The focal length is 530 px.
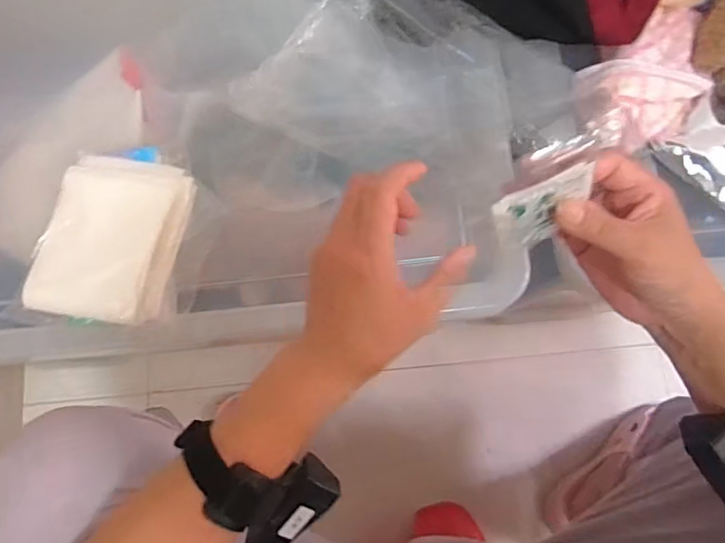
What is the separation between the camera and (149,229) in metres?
0.414

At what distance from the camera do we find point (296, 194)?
1.720 ft

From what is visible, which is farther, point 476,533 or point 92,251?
point 476,533

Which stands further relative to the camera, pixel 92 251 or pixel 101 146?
pixel 101 146

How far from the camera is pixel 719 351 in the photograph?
0.334 metres

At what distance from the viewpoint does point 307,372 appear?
0.311m

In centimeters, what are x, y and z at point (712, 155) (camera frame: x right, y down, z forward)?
(31.6, -10.6, 49.5)

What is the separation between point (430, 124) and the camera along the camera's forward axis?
1.730 feet

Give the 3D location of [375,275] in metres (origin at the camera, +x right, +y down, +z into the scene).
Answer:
(0.007, 0.002, 0.305)

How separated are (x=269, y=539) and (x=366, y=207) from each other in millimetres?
219

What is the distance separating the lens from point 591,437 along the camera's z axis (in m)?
0.808

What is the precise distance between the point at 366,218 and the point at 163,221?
0.202 m

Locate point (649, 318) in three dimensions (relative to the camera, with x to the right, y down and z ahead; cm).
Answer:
(18.4, 3.0, 35.3)

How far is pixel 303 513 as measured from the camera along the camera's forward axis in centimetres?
34.4

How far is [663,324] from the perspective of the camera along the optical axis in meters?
0.348

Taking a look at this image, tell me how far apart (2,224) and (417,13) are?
1.704 ft

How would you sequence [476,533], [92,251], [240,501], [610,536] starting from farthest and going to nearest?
1. [476,533]
2. [610,536]
3. [92,251]
4. [240,501]

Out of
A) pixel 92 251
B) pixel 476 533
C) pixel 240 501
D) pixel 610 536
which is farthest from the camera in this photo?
pixel 476 533

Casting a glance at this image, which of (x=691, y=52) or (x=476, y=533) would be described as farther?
(x=476, y=533)

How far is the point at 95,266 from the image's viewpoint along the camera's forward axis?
40.3 centimetres

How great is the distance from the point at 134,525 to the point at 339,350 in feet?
0.510

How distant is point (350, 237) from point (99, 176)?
9.95 inches
